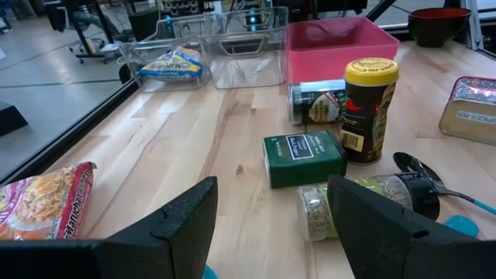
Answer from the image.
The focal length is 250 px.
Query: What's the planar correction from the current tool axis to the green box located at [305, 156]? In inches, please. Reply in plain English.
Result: Aligning the claw with the green box located at [305, 156] in the gripper's frame takes 1.8 in to the right and 1.9 in down.
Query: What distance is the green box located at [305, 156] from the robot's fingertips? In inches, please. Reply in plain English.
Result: My estimate: 6.2 in.
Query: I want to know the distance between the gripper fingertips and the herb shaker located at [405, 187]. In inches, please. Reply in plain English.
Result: 5.6 in, roughly.
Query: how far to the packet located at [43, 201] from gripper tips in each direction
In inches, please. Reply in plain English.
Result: Go 8.0 in to the left, 3.0 in down and 4.0 in forward.
